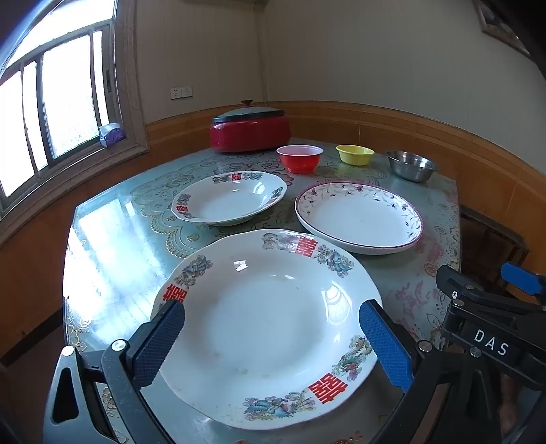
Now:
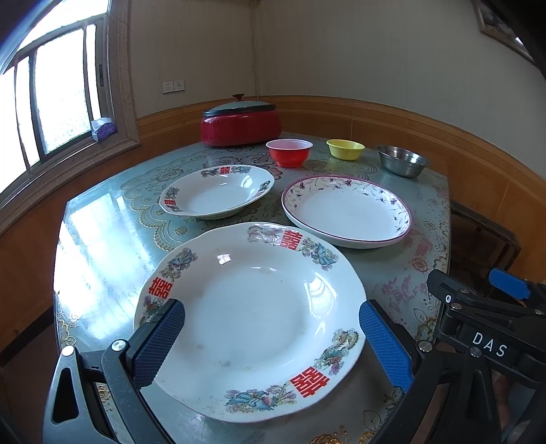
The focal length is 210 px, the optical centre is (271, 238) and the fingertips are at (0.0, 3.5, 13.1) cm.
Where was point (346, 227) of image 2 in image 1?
[359, 233]
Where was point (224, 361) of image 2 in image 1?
[241, 368]
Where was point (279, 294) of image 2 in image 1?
[296, 301]
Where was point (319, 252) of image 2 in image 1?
[334, 259]
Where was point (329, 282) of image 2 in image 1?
[344, 289]
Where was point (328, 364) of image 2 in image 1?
[346, 370]
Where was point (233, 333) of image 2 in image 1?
[250, 340]
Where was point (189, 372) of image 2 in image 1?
[206, 379]
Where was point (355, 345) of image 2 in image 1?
[372, 351]
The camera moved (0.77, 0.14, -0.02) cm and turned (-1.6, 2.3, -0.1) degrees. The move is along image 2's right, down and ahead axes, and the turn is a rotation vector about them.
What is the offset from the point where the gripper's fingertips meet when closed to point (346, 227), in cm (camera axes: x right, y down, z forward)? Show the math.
Same point in image 1: (359, 233)
Lens distortion: small
Corrected for the turn = (359, 233) rotated by (1.6, -2.3, 0.1) degrees = (349, 227)
Shift in x = 349 − 346 = 3 px, too small to triangulate
Depth ≈ 29.3 cm
Right of the camera ≈ 10.9 cm
Down from the camera ≈ -1.6 cm
Offset = (right, down, depth) − fingertips = (10.9, -1.6, 29.3) − (0.0, 3.5, 13.1) = (10.9, -5.1, 16.2) cm
Between the fingers? no
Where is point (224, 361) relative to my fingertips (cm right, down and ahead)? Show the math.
Same point in image 1: (241, 368)
Lens distortion: too large to triangulate
Depth ≈ 14.7 cm
Right of the camera ≈ -3.8 cm
Down from the camera ≈ 10.0 cm
Offset = (right, down, depth) − fingertips = (-3.8, 10.0, 14.7) − (0.0, 3.5, 13.1) = (-3.8, 6.5, 1.6) cm
Between the fingers? no
